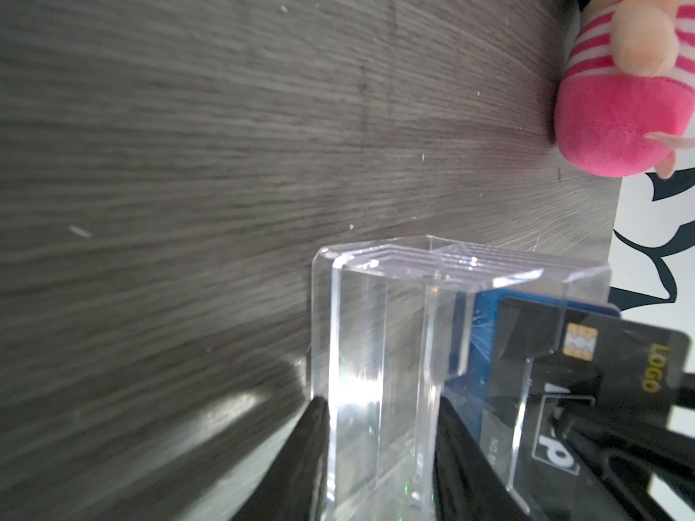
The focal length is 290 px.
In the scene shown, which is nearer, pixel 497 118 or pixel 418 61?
pixel 418 61

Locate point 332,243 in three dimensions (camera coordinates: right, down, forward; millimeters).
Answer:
(-5, -6, 100)

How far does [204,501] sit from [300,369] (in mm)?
41

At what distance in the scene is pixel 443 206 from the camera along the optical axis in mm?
134

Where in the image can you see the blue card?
[479,334]

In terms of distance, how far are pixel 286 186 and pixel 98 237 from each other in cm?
4.3

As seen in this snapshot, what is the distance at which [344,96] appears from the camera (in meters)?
0.09

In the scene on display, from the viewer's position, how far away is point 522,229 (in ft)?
0.66

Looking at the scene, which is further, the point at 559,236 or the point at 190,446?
the point at 559,236

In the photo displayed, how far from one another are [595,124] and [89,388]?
25.1 cm

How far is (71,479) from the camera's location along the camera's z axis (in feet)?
0.23

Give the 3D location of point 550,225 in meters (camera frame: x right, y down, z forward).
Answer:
(0.177, -0.028, 0.237)

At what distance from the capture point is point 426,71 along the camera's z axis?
11.2 centimetres

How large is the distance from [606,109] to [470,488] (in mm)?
206

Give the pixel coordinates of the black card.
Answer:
(617, 360)

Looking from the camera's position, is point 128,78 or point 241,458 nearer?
point 128,78

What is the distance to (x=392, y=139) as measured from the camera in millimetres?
107

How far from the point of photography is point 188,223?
2.90 inches

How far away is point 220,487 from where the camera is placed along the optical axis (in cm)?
9.3
